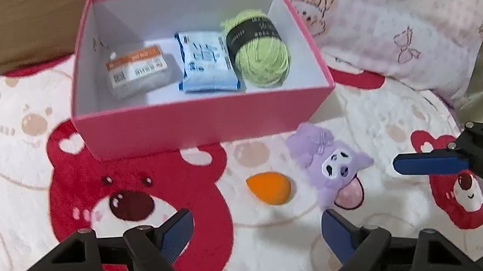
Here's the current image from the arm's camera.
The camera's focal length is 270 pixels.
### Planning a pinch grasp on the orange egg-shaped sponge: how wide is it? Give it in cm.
About 5.0 centimeters.

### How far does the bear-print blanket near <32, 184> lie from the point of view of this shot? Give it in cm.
Its depth is about 25.8 centimeters.

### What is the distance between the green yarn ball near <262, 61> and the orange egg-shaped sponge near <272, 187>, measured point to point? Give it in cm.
It's about 17.1 centimeters.

